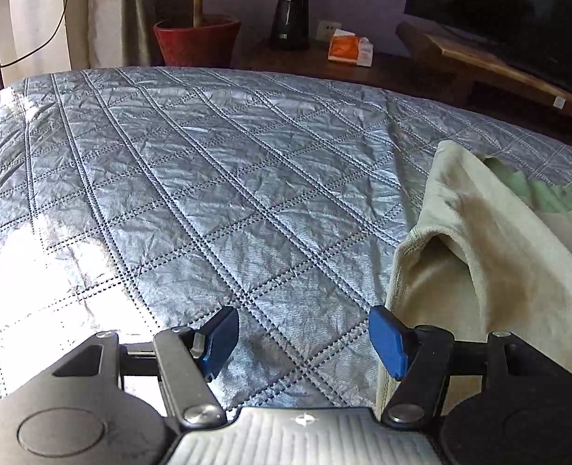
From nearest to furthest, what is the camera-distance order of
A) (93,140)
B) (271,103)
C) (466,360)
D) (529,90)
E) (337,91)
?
(466,360), (93,140), (271,103), (337,91), (529,90)

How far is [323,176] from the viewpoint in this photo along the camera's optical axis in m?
0.274

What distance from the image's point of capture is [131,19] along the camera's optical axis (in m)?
0.835

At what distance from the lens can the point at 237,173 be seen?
26.9 centimetres

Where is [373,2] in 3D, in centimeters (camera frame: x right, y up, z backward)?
(30.4, 82.6, -101.3)

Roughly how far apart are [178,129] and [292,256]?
0.627 feet

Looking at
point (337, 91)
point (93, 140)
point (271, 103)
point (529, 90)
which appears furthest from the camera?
point (529, 90)

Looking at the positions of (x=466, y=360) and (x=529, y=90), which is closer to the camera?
(x=466, y=360)

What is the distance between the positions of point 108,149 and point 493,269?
326 mm

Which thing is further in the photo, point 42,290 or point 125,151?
point 125,151

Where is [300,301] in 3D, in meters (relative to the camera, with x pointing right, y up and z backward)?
(0.008, -0.038, -0.188)

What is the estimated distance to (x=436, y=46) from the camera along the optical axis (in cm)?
75.1

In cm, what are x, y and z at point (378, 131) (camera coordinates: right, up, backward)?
(9.2, 10.2, -33.1)

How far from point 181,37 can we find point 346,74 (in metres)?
0.455

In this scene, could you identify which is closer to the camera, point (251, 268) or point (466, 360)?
point (466, 360)

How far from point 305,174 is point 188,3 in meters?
1.172

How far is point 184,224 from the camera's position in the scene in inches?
8.86

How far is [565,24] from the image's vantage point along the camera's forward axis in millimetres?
668

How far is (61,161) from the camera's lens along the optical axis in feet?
0.879

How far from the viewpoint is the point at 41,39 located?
0.768 m

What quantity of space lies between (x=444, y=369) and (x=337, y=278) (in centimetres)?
12.7

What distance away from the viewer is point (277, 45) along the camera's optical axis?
38.28 inches

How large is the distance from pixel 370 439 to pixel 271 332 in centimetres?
12.2
